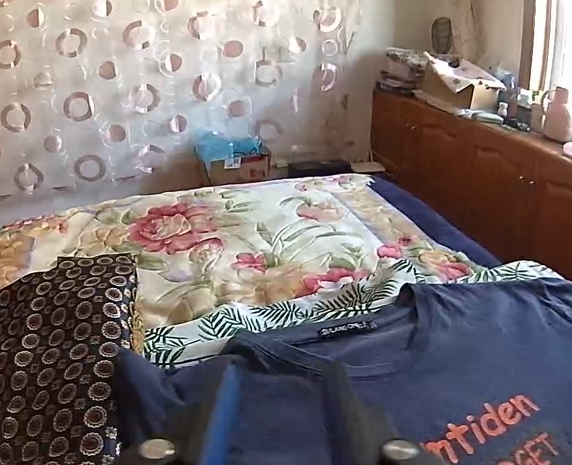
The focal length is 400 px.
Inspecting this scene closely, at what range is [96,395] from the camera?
0.208 metres

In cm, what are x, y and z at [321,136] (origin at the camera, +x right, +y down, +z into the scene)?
(18.9, -51.6, 211.7)

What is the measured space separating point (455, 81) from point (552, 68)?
556 mm

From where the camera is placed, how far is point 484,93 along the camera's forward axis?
157.9 cm

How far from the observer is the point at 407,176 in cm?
200.5

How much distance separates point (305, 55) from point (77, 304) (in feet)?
6.211

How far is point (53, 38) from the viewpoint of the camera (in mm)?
1434

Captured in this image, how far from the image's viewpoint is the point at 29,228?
106.7 cm

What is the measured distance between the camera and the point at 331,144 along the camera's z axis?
7.077 ft

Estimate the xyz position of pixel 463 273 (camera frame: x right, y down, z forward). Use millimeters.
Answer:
(441, 95, 930)

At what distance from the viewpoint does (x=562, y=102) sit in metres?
1.320

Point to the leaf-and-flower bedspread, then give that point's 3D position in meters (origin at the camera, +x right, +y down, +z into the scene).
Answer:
(264, 241), at (-0.058, 0.023, 1.066)

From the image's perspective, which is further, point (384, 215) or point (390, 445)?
point (384, 215)

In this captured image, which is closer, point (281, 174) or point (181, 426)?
point (181, 426)

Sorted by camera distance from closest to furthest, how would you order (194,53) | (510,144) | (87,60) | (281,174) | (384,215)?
(384,215) → (510,144) → (87,60) → (194,53) → (281,174)

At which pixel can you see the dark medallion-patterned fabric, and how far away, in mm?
(29, 379), 218 mm

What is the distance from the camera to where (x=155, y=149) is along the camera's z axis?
1.850 meters

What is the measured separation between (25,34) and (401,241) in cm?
175.3

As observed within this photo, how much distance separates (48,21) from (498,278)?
1.896 m
